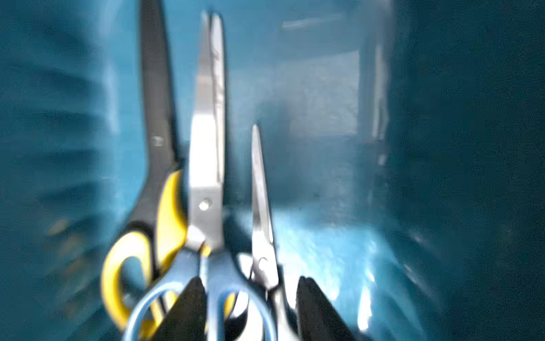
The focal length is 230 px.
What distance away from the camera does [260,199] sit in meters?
0.112

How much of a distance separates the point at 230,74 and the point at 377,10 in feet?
0.224

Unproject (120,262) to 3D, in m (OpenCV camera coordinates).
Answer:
(-0.077, 0.043, 0.114)

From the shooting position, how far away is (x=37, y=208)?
8.8cm

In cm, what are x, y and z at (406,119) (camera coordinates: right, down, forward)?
(5.5, -2.0, 9.9)

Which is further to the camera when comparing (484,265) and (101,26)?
(101,26)

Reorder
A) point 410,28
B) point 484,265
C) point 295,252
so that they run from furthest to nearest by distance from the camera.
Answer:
point 295,252, point 410,28, point 484,265

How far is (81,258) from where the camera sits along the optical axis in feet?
0.353

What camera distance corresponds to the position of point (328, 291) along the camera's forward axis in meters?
0.125

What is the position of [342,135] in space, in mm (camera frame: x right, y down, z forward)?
(32, -15, 111)

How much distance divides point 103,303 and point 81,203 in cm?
5.3

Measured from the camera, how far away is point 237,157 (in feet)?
0.370

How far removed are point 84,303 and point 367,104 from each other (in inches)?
6.37

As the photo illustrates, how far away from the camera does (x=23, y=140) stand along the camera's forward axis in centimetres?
8.1

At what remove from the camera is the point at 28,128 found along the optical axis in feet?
0.270

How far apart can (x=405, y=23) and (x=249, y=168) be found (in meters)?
0.087

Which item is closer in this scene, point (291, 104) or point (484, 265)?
point (484, 265)

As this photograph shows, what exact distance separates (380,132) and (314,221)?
50mm

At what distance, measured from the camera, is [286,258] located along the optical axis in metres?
0.121

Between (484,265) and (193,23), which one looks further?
(193,23)

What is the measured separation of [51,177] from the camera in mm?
92

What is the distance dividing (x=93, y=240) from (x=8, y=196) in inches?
1.71

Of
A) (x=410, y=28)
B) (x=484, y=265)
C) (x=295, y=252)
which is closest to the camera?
(x=484, y=265)
